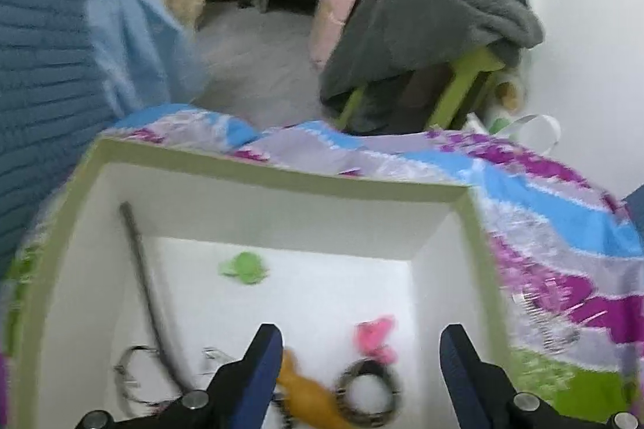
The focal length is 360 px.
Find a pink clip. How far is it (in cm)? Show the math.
Location: (369, 333)
Endpoints: (374, 320), (376, 359)
Size in the image = sqrt((376 - 374)^2 + (359 - 320)^2) = 39 px
True size ≈ 2.9 cm
Depth = focal length * true size / size in the image = 360 * 2.9 / 39 = 26.8 cm
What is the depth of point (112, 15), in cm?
24.1
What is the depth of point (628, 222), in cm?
40.0
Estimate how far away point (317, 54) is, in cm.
106.7
